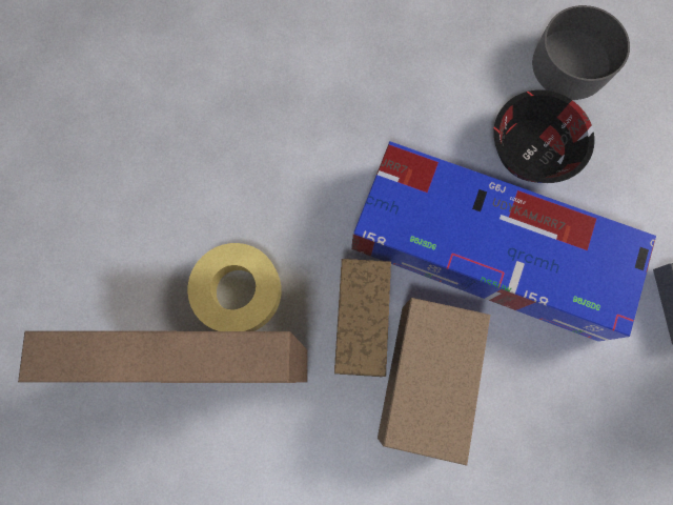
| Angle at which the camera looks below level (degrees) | 77 degrees |
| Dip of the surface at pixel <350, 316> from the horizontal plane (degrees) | 0 degrees |
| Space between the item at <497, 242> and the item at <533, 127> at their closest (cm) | 1.7 cm |
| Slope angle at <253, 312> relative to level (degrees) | 0 degrees |
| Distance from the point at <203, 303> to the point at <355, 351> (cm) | 11.4 cm |
